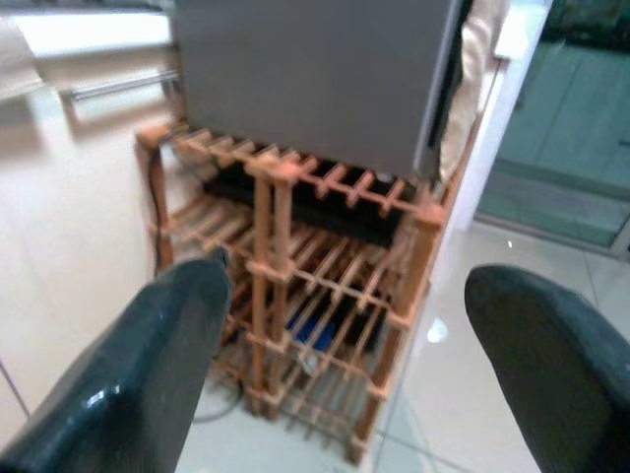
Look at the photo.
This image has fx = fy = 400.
> In three-dimensional space, how far apart are the spot at pixel <262, 205> and the spot at pixel <113, 46>?
0.295 metres
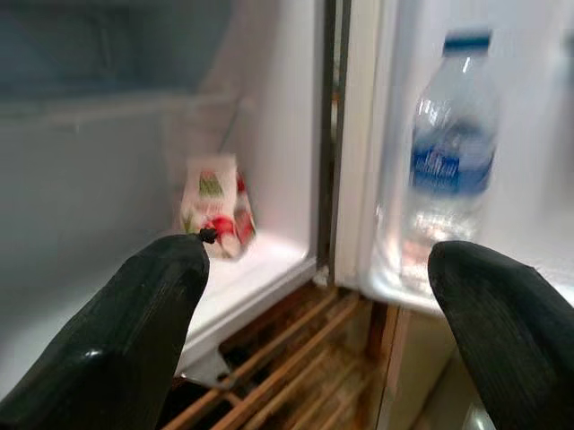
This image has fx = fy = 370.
> In three-dimensional space, how far apart are the spot at pixel <244, 193> and the spot at pixel <380, 252>?
0.174 metres
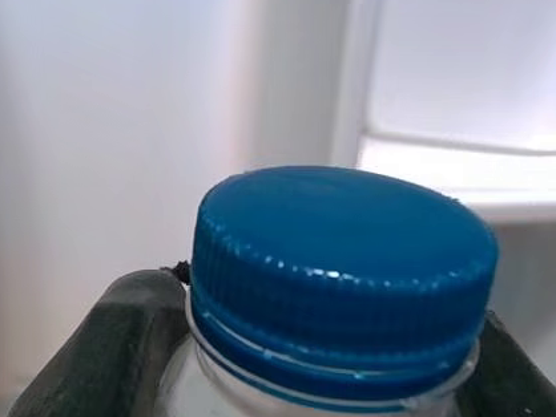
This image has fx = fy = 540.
> In three-dimensional space, how far apart are the spot at pixel <476, 385> and the spot at pixel <261, 286>?
0.030 metres
